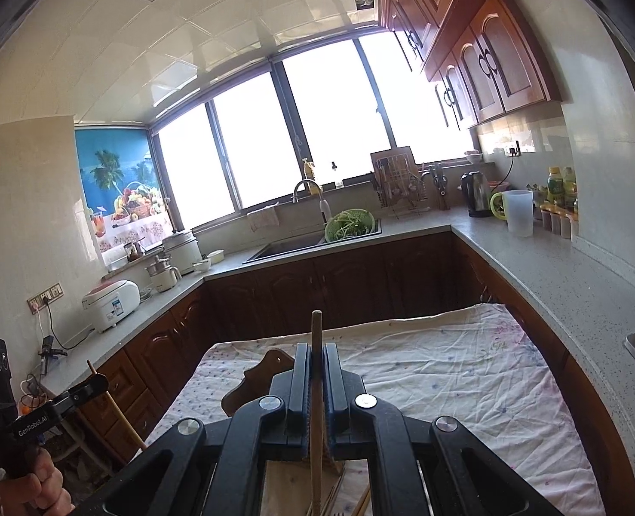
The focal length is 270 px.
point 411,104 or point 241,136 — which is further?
point 241,136

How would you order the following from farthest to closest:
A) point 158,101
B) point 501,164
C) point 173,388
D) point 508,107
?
point 158,101, point 501,164, point 173,388, point 508,107

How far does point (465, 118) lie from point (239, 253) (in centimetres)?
174.5

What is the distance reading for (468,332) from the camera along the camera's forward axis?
480 mm

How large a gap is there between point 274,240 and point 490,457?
76.75 inches

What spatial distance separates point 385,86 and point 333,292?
1551mm

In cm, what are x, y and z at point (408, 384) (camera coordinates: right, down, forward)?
(16.3, 22.2, 41.3)

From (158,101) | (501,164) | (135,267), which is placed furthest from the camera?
(158,101)

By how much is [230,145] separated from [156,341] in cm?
166.0

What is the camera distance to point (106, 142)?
1.504 metres

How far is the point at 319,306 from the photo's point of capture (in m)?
1.430

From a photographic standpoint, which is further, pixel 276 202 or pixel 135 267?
pixel 276 202

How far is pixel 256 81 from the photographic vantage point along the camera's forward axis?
179.9 centimetres

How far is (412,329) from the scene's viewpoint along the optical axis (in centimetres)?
55.0

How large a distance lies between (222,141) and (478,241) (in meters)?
2.047

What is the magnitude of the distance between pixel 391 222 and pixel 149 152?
2.237 m

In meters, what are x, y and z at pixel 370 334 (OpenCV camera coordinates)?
(0.121, 0.171, 0.573)

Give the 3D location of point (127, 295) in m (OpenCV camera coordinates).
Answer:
(-1.035, 0.178, 1.163)

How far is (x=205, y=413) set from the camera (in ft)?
1.491

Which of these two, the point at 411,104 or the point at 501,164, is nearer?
the point at 501,164

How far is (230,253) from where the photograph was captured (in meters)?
2.020

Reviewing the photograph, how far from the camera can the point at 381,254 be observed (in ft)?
4.170

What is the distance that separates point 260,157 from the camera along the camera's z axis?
6.578ft
